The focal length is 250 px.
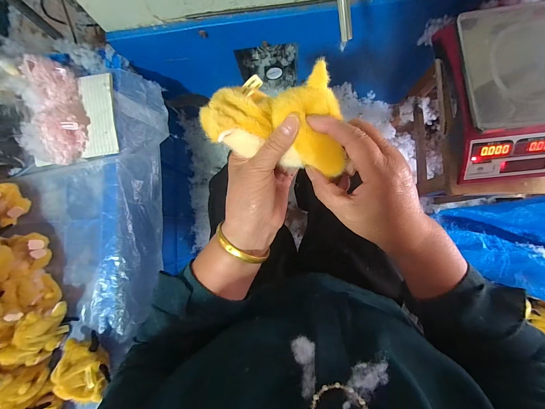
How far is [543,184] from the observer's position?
525 millimetres

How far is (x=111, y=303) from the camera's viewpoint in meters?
0.500

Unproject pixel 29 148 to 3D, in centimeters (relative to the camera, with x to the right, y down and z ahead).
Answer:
(-48.3, -11.2, 50.3)

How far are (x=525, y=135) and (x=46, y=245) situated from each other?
0.947 m

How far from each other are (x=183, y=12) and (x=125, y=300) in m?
0.574

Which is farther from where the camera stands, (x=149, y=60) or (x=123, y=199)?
(x=149, y=60)

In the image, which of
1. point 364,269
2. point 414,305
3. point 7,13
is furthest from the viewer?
point 7,13

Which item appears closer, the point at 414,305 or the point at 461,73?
the point at 414,305

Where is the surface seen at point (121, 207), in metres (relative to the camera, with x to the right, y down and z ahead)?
(-0.311, 0.005, 0.521)

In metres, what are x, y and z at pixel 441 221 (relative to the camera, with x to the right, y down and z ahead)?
(0.599, 0.061, 0.895)

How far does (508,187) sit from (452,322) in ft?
1.485

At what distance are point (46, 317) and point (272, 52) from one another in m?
0.752

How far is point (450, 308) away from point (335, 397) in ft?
0.492

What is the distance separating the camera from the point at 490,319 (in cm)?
23.7

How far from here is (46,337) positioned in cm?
44.2

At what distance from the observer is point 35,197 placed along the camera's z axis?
54.1 cm

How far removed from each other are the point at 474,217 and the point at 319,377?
3.242 feet

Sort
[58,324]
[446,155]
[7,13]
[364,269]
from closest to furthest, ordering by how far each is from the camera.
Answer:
1. [364,269]
2. [58,324]
3. [446,155]
4. [7,13]

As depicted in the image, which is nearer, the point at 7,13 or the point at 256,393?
the point at 256,393

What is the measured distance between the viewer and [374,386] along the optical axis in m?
0.169

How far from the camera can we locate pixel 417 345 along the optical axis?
208mm

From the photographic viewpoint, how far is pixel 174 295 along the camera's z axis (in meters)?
0.272

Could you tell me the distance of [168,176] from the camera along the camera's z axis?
30.25 inches
